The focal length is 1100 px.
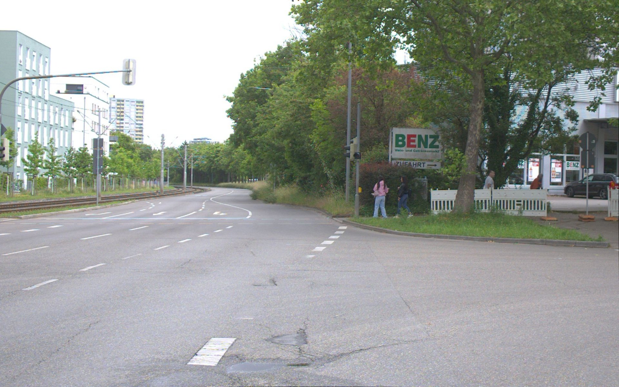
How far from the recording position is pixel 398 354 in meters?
9.61

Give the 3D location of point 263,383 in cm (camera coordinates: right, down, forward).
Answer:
(-32, 142, 813)

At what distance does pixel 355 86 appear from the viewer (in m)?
51.5

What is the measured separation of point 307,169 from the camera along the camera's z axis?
228 ft

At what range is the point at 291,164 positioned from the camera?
78.9 metres

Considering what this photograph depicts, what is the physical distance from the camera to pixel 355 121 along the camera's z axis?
163 ft

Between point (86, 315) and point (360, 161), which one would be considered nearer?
point (86, 315)

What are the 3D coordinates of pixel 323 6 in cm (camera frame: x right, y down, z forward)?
(55, -631, 3835)

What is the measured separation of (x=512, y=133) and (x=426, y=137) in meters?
3.74

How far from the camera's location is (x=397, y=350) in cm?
988

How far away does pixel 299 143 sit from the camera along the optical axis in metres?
64.7

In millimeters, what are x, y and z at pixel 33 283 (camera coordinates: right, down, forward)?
(-3898, 1324, 15735)

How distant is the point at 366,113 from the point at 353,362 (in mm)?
40058

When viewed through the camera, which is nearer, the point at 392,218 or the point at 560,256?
the point at 560,256

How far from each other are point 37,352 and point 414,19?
2907 cm

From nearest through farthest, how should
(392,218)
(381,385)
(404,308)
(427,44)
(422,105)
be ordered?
(381,385) < (404,308) < (427,44) < (392,218) < (422,105)

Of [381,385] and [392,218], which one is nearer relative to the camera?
[381,385]

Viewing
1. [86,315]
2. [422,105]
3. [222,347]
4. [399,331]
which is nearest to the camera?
[222,347]

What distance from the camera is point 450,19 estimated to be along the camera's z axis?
37557 mm

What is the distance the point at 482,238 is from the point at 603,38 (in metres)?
12.1

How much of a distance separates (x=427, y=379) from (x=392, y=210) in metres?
32.5

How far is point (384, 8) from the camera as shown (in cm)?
3582

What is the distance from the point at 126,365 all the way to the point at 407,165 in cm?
3596
